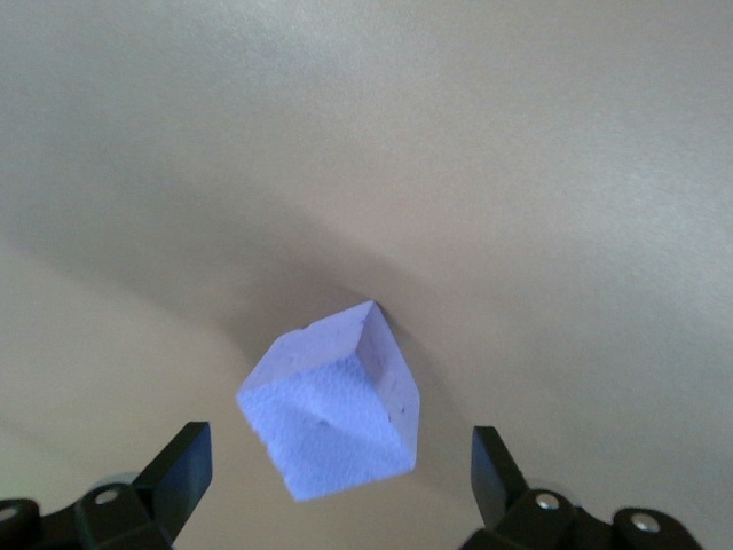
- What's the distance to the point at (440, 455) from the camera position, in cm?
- about 24.8 cm
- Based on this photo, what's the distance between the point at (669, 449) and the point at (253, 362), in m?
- about 0.225 m
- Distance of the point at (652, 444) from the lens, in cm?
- about 22.8 cm
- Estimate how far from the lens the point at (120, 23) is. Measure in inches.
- about 8.1 in
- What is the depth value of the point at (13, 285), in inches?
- about 10.1 in
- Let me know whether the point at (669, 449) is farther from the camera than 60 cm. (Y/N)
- N
